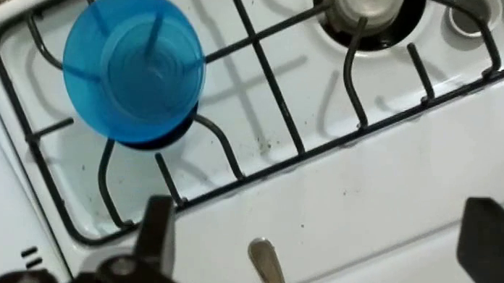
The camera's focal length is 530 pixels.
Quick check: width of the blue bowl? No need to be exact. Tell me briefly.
The blue bowl: about 0.12 m.
